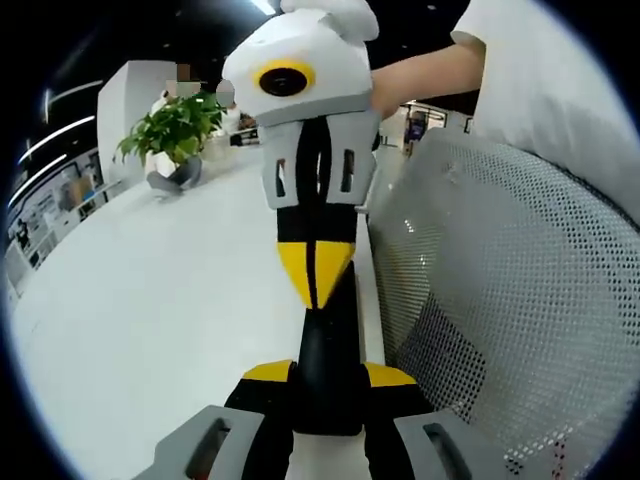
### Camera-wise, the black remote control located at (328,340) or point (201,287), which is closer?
The black remote control located at (328,340) sits closer.

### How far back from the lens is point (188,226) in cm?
About 28.6 centimeters.

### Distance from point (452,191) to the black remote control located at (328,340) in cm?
Close to 17.3 centimeters.

